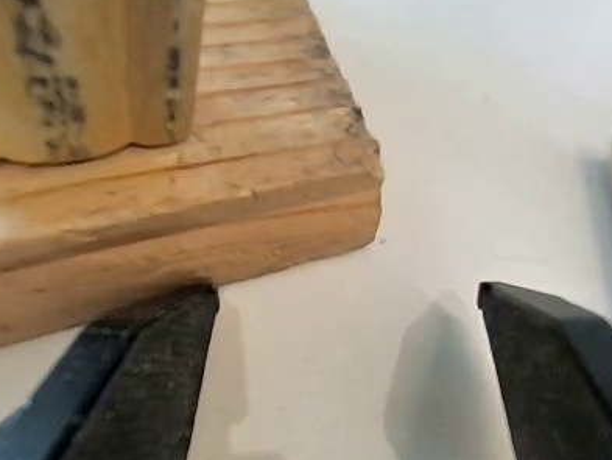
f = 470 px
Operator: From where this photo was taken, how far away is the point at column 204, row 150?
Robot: Approximately 9.0 centimeters.
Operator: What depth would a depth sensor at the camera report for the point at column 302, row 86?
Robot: 10.3 centimeters.
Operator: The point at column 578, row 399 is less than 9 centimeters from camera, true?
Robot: Yes
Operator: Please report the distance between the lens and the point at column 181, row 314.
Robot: Estimated at 8.5 centimeters.
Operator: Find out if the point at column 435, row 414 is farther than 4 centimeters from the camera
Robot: Yes
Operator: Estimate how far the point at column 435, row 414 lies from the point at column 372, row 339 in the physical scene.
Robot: Estimated: 2.0 centimeters.
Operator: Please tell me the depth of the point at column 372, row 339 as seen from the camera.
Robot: Looks like 10.0 centimeters.
